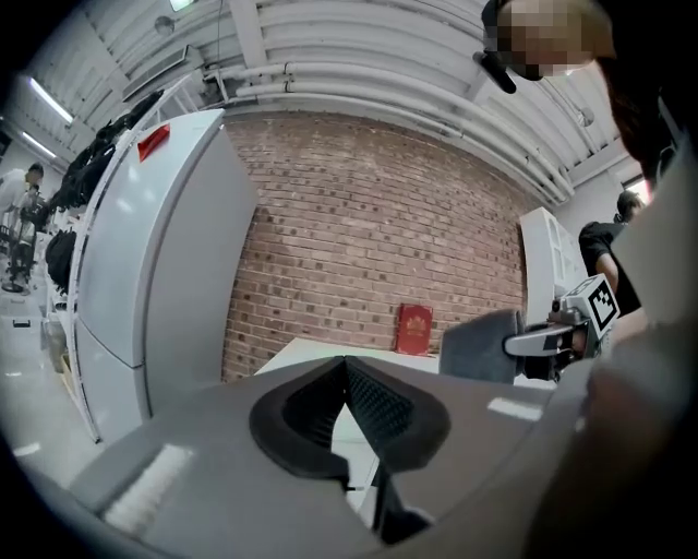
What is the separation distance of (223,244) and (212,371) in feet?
2.064

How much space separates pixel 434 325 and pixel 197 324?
3.995 ft

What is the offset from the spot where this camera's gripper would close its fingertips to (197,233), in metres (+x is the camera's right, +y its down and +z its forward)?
(-0.540, -0.211, 0.350)

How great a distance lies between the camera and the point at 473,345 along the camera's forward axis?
0.584 feet

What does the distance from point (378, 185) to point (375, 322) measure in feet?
2.942

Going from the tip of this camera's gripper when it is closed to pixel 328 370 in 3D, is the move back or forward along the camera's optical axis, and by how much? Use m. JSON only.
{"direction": "back", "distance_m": 0.025}

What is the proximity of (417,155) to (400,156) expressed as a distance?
0.169 m

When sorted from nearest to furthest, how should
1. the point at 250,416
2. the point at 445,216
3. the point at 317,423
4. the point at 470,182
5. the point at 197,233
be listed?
the point at 250,416 → the point at 317,423 → the point at 197,233 → the point at 445,216 → the point at 470,182

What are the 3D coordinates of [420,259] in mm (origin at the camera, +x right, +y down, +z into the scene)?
(462, -110, 969)

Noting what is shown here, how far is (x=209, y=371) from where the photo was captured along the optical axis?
0.593 m

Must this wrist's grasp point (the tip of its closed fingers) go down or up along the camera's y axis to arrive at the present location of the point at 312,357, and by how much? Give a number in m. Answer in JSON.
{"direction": "down", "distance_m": 0.260}

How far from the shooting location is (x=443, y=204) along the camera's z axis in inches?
41.78

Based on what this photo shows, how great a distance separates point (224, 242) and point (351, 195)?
778 millimetres

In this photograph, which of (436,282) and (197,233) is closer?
(197,233)

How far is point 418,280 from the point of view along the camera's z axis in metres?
0.948

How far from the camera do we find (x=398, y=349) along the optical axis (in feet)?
2.698

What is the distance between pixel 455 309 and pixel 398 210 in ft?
2.465

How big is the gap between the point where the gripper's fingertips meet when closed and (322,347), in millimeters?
707

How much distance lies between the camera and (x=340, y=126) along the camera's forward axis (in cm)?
110.4

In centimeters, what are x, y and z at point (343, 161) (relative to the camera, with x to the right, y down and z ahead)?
(-2.4, -83.0, 103.3)

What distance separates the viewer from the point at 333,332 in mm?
855

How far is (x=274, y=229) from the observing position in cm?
90.9

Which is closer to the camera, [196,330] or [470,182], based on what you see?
[196,330]

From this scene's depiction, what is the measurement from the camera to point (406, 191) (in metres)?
1.041

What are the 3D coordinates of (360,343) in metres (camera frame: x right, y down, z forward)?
(0.077, 0.366, 0.860)

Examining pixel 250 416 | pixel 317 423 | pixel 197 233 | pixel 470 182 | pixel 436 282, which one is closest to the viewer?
pixel 250 416

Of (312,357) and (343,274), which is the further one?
(343,274)
